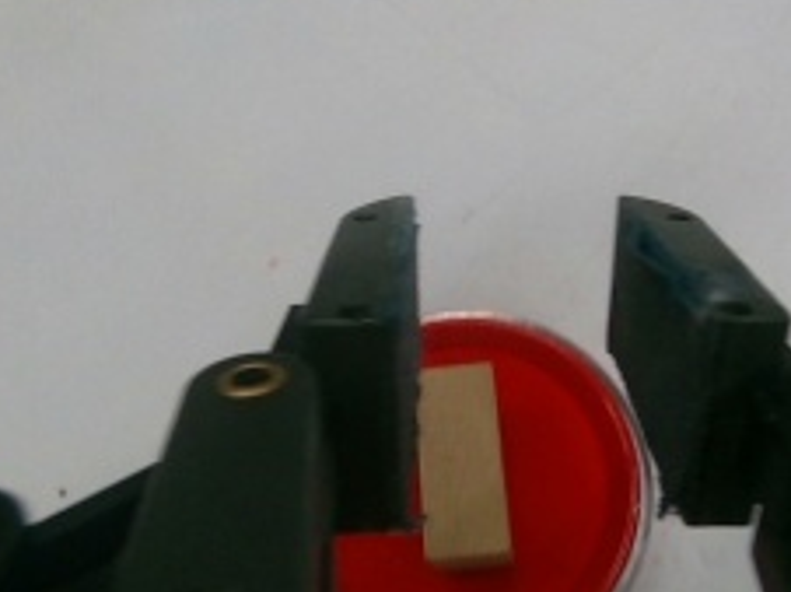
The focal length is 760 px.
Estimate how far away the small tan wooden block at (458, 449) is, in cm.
14.0
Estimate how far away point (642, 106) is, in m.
0.210
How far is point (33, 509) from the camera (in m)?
0.181
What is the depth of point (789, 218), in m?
0.192
